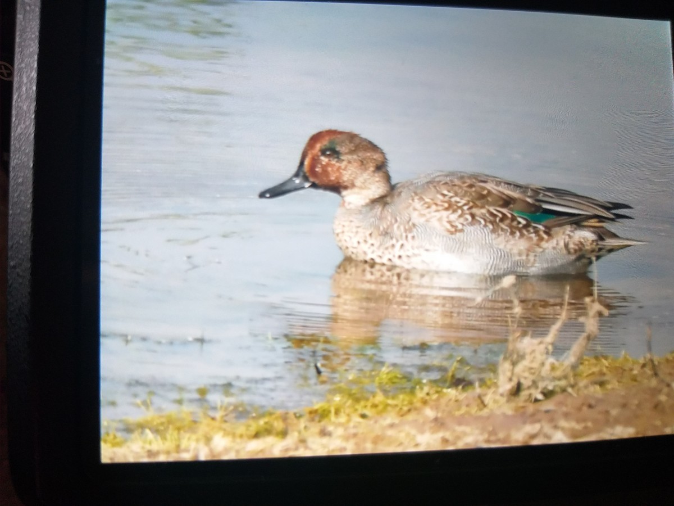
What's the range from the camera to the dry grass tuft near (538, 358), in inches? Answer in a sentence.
The dry grass tuft near (538, 358) lies at roughly 20.4 inches from the camera.
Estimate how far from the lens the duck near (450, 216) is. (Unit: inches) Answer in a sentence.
Relative to the camera, the duck near (450, 216) sits at a depth of 20.3 inches.
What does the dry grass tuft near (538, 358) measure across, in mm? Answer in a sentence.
A grasp on the dry grass tuft near (538, 358) requires a jaw opening of about 84 millimetres.
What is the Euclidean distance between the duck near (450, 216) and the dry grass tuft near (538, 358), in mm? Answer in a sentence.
The duck near (450, 216) and the dry grass tuft near (538, 358) sit about 132 millimetres from each other.
